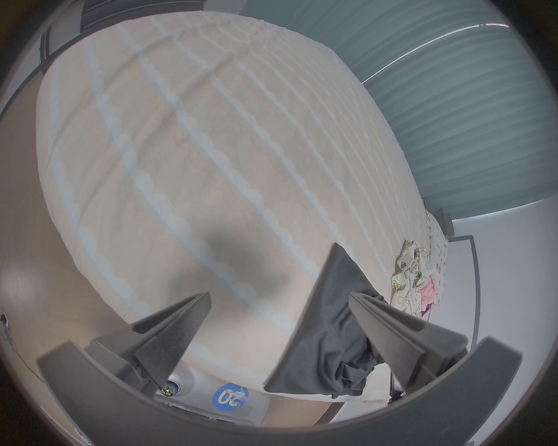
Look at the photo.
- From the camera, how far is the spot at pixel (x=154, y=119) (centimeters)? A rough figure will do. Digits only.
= 11
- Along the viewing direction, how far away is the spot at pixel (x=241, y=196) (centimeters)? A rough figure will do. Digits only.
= 16
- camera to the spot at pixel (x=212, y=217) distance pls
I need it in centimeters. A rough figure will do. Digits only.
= 14
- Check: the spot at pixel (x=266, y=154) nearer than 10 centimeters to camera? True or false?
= false
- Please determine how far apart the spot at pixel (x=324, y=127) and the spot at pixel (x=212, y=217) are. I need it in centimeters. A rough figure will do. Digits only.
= 28
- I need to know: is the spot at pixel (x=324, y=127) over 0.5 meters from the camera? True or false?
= false
